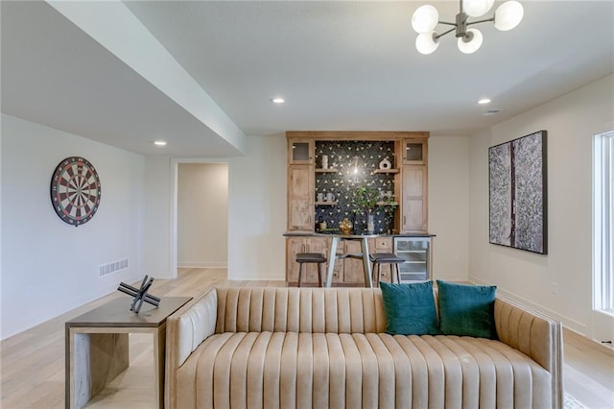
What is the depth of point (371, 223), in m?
5.309
